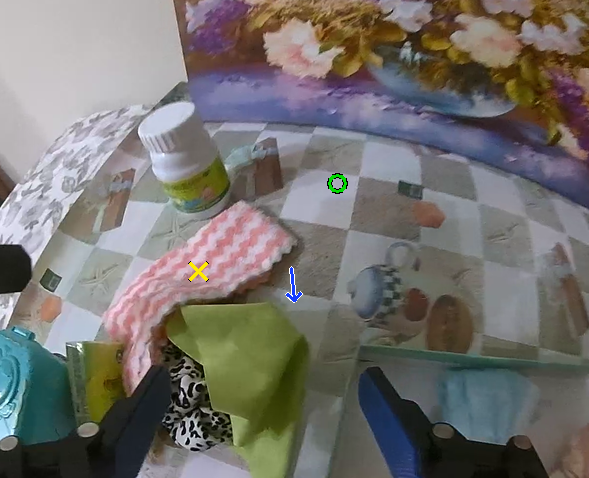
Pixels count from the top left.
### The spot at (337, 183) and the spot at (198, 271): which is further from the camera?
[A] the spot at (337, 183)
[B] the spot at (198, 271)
[A] the spot at (337, 183)

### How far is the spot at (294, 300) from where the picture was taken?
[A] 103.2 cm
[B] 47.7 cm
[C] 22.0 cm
[C] 22.0 cm

